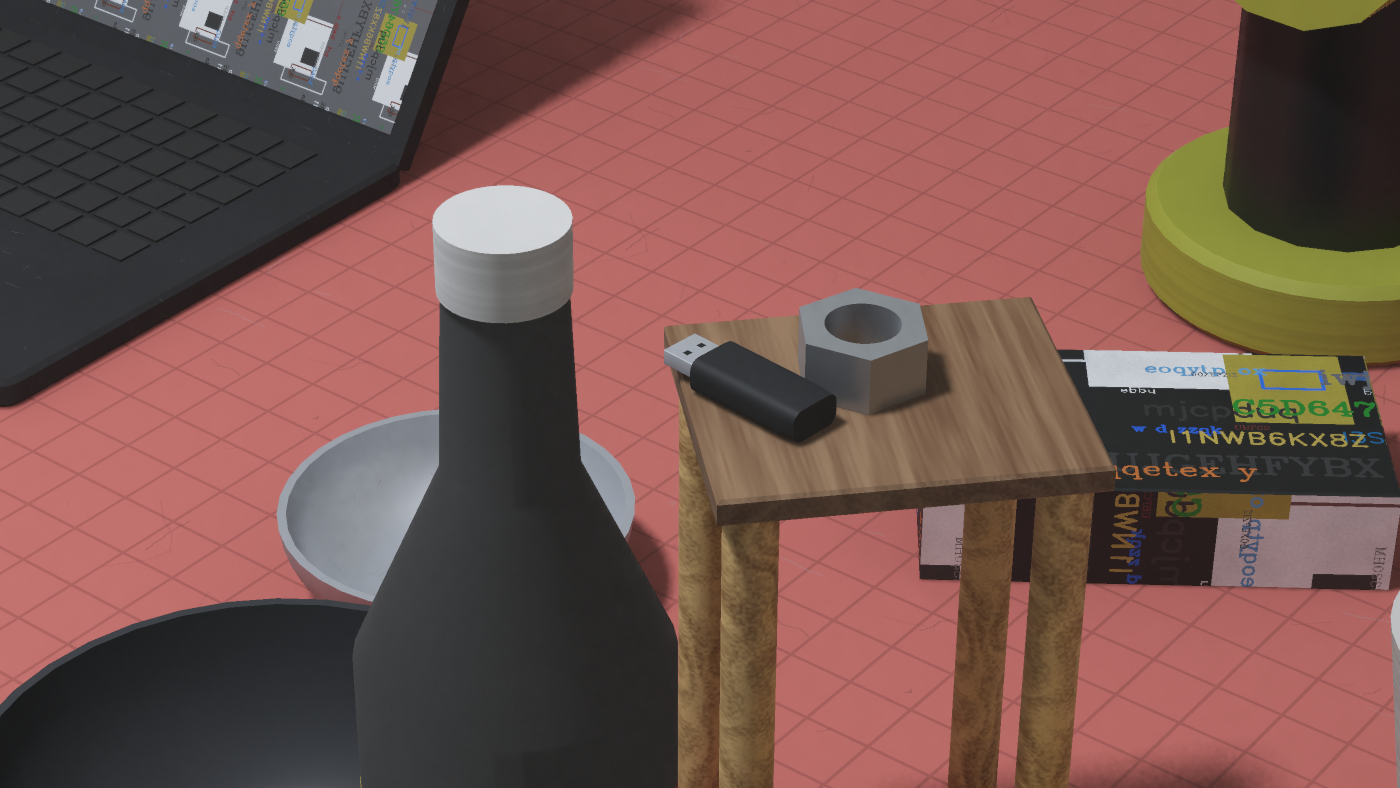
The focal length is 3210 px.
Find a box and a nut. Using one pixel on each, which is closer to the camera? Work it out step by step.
Box: pixel (1221, 475), depth ≈ 107.5 cm
Nut: pixel (864, 349), depth ≈ 83.2 cm
Comparison: 83.2 < 107.5
Closer to the camera: nut
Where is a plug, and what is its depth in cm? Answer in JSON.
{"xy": [753, 387], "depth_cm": 82.9}
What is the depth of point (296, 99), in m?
1.34
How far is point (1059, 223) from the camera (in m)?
1.30
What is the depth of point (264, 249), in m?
1.26
